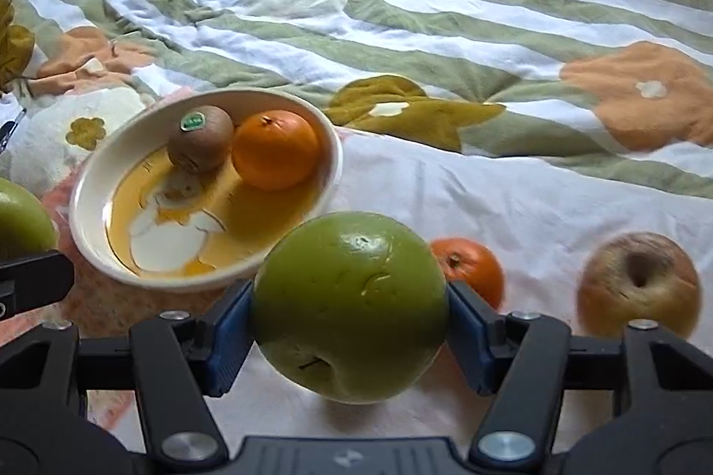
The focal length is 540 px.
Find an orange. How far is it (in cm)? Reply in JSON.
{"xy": [276, 150], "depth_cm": 36.0}
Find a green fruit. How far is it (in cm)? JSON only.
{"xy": [348, 306], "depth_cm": 11.3}
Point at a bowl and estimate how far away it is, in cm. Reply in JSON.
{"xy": [136, 147], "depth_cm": 42.3}
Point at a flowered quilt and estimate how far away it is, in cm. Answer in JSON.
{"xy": [598, 65], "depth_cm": 79.6}
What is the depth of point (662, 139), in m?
0.665
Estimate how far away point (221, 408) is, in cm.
27.0
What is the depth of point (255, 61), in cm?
91.6
